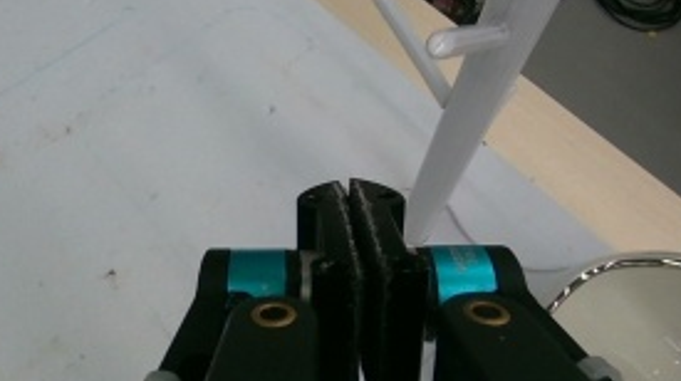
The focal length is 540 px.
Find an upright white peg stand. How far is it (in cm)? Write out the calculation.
Position in the image: (484, 97)
Opposite edges: (376, 5), (513, 81)
Size in the image = √((513 − 376)² + (81 − 5)²) = 157 px
Real size ≈ 6.0 cm
Depth = focal length × real size ÷ size in the image = 540 × 6.0 ÷ 157 = 20.6 cm
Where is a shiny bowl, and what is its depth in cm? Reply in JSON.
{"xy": [679, 308], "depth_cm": 24.5}
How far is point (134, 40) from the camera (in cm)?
41.0
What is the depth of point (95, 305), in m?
0.325
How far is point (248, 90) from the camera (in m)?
0.388
